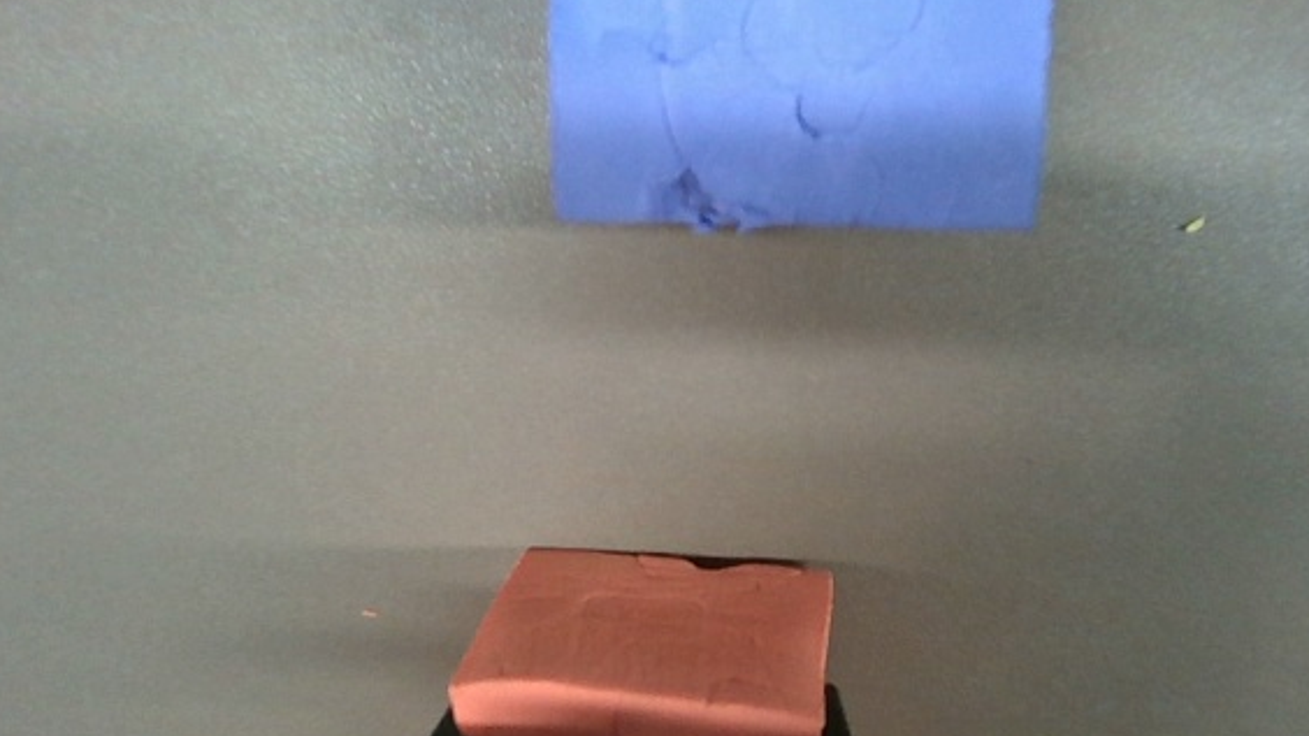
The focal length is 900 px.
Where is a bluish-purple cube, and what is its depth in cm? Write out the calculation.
Pixel: (797, 45)
Opposite edges: (548, 42), (1050, 42)
Size in pixels = 1050 − 548 = 502 px
Actual size ≈ 6.1 cm
Distance = focal length × actual size ÷ size in pixels = 900 × 6.1 ÷ 502 = 10.9 cm
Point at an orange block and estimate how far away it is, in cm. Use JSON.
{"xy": [641, 718], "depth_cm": 13.6}
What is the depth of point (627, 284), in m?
0.17
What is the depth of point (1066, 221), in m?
0.17
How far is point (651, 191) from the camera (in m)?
0.11
